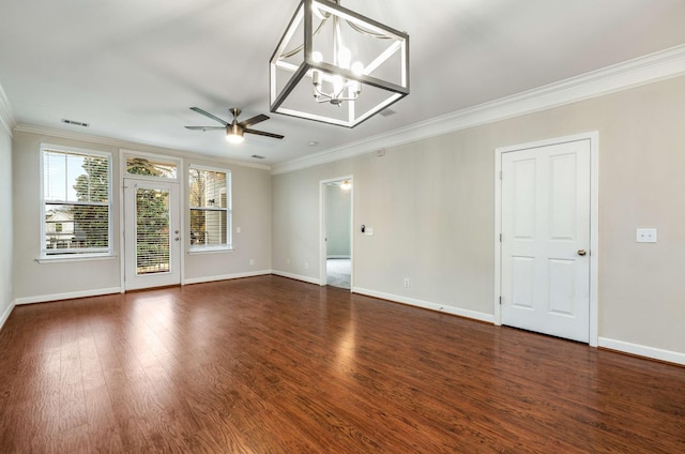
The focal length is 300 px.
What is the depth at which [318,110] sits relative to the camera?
3.75m

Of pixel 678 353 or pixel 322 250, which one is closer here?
pixel 678 353

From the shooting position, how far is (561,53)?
99.1 inches

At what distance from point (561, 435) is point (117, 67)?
443 cm

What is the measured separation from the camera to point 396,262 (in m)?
4.66

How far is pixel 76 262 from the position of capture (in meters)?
4.81

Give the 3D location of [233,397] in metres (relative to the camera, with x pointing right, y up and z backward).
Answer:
(-0.77, -1.21, -2.10)

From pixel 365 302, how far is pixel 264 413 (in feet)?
9.49

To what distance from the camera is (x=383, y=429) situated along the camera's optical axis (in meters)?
1.77

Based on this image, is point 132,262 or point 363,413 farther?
point 132,262

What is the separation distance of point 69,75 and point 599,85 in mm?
5178

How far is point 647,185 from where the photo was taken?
2.70 m

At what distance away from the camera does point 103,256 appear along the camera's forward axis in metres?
5.04

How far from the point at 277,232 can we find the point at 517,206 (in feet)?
16.9

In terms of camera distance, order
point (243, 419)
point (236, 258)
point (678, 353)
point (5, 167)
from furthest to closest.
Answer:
point (236, 258)
point (5, 167)
point (678, 353)
point (243, 419)

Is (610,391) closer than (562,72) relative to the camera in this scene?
Yes

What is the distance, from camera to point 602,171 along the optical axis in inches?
115

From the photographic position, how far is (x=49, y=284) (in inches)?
182

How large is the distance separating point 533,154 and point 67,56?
15.2ft

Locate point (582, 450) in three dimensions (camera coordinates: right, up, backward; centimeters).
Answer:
(130, -121, -160)

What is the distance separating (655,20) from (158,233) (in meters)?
6.90

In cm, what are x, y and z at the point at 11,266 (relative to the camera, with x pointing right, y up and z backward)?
(-464, -55, -415)

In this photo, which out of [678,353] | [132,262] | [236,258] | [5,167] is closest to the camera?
[678,353]
